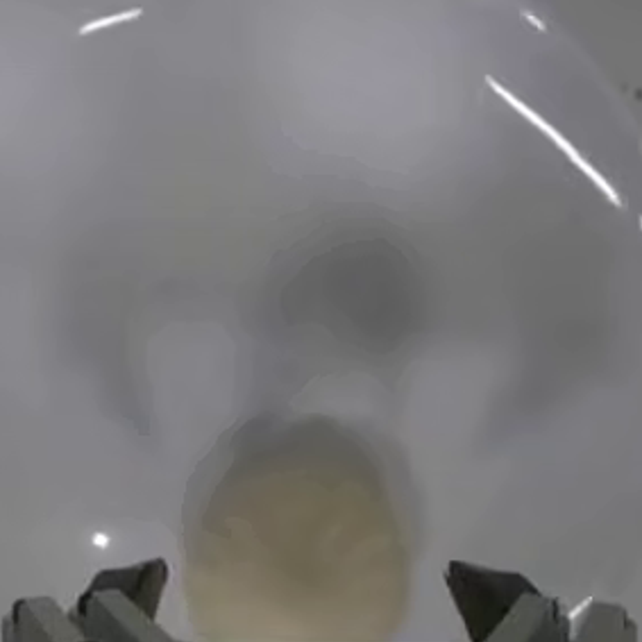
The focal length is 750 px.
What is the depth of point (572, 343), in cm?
28.6
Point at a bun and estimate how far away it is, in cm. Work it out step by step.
Pixel: (296, 531)
Edges: (184, 529), (416, 529)
Size in pixels = 416 - 184 = 232 px
Physical size ≈ 8.8 cm
Depth = focal length × physical size / size in pixels = 750 × 8.8 / 232 = 28.4 cm
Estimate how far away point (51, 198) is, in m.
0.272
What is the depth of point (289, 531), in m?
0.280
